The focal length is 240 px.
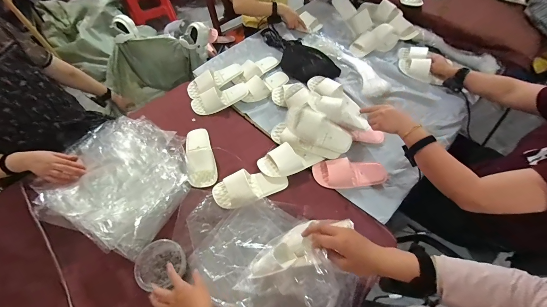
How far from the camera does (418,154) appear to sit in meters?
0.632

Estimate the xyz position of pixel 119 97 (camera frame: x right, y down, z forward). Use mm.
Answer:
(-756, -276, 1199)

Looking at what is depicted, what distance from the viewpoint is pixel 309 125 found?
0.780 meters

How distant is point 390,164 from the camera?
32.09 inches

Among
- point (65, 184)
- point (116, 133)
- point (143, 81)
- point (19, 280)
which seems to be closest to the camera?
point (19, 280)

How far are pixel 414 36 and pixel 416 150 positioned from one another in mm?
696

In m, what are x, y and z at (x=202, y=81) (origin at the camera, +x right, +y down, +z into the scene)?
(-0.275, -0.279, 0.945)

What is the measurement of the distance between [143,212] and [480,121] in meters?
1.824

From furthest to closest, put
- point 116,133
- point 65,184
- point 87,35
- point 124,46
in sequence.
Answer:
point 87,35 > point 124,46 > point 116,133 > point 65,184

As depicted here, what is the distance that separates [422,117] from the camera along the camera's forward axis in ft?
2.941

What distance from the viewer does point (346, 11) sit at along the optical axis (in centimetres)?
108.9

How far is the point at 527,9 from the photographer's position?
104.9 centimetres

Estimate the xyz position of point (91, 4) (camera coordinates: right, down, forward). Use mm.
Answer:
(-1276, -1046, 1704)

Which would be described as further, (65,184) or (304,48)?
(304,48)

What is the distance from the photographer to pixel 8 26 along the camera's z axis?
2.507 ft

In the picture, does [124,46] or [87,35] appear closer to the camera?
[124,46]

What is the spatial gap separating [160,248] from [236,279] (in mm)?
214

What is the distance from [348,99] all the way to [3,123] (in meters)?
1.151

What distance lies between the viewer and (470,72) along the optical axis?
0.862 m

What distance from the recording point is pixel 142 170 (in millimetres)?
758

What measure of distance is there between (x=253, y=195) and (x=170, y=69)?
0.871 m

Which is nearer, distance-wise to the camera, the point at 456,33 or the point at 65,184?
the point at 65,184

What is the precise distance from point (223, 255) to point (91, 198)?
0.432 meters
